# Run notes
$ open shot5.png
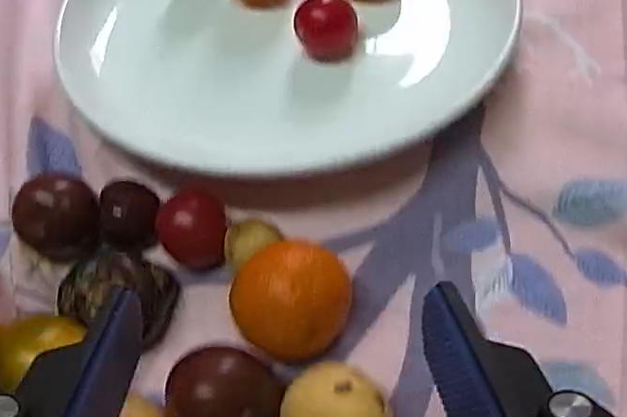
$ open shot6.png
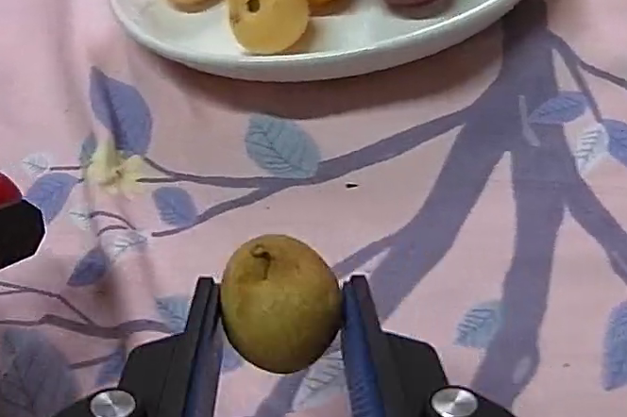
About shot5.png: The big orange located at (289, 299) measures 1.7 inches across.
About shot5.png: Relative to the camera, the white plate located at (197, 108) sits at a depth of 11.5 inches.
